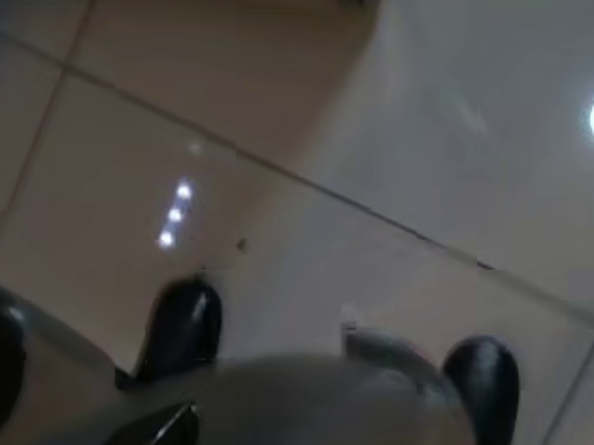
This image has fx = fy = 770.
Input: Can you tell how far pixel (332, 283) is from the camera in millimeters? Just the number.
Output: 686
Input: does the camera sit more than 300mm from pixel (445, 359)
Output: Yes.
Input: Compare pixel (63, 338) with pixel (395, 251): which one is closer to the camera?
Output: pixel (63, 338)
